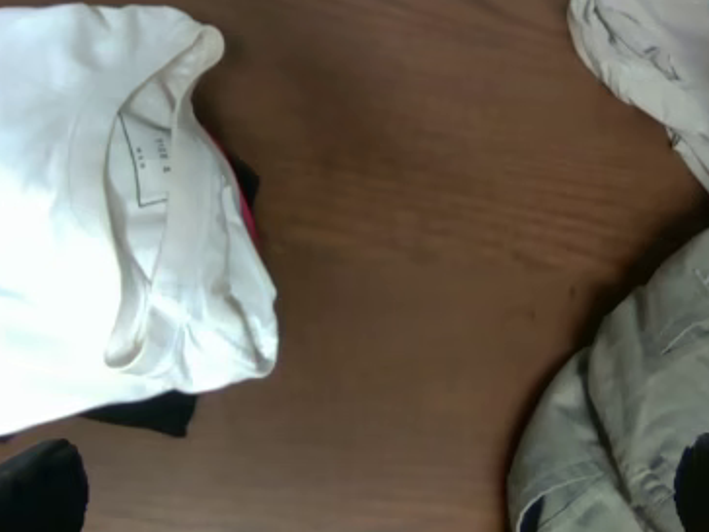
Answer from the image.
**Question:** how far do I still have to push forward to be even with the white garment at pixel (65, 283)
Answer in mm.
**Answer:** 184

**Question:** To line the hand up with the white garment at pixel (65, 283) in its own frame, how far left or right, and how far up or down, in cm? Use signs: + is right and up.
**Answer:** (-14.8, -7.3)

